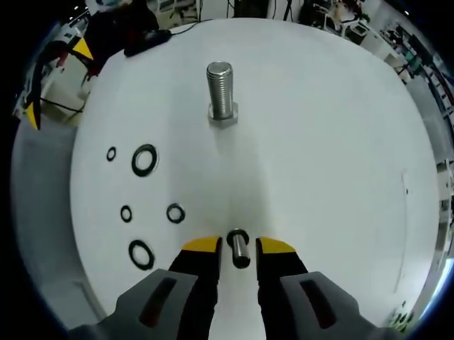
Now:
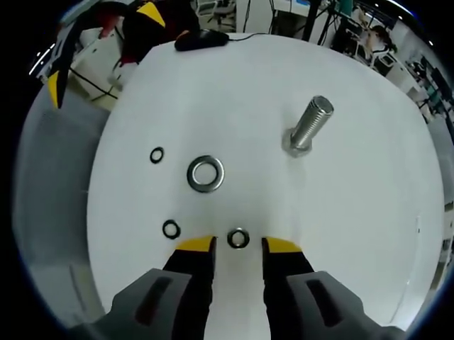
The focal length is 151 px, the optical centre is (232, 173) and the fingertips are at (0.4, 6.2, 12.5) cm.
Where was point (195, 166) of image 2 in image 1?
[137, 155]
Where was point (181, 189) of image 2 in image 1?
[130, 177]
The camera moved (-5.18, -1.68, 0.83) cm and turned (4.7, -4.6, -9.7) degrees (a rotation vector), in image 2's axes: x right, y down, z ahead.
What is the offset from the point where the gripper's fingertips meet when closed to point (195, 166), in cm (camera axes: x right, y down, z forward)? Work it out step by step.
Same point in image 1: (137, 155)
Lens distortion: too large to triangulate
Depth ≈ 14.1 cm
Right of the camera = (x - centre x) × depth / focal length = (195 - 232) × 14.1 / 151 = -3.5 cm
Down from the camera = (y - centre y) × depth / focal length = (166 - 173) × 14.1 / 151 = -0.7 cm
From the fingertips = (right, down, depth) - fingertips = (-3.5, -0.7, 14.1) - (0.4, 6.2, 12.5) = (-3.9, -6.9, 1.6) cm
Between the fingers? no
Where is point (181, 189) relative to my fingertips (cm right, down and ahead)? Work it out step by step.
Same point in image 1: (130, 177)
Lens distortion: too large to triangulate
Depth ≈ 13.6 cm
Right of the camera = (x - centre x) × depth / focal length = (181 - 232) × 13.6 / 151 = -4.6 cm
Down from the camera = (y - centre y) × depth / focal length = (189 - 173) × 13.6 / 151 = 1.4 cm
From the fingertips = (right, down, depth) - fingertips = (-4.6, 1.4, 13.6) - (0.4, 6.2, 12.5) = (-5.0, -4.8, 1.1) cm
Between the fingers? no
